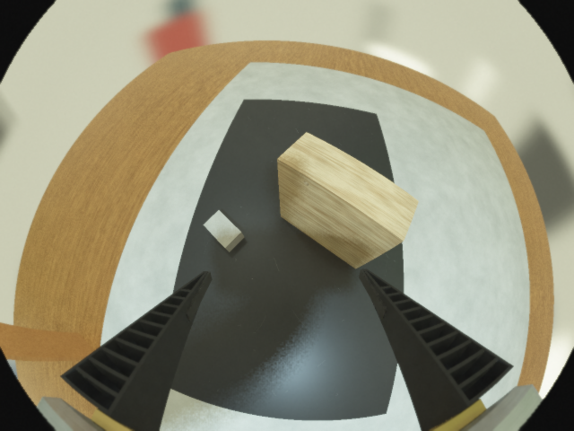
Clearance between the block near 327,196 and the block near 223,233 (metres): 0.064 m
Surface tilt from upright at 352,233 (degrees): 0 deg
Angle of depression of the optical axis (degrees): 65 deg
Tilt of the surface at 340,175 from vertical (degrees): 90 deg
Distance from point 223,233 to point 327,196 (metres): 0.163 m
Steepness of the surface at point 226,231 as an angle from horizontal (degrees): 0 deg
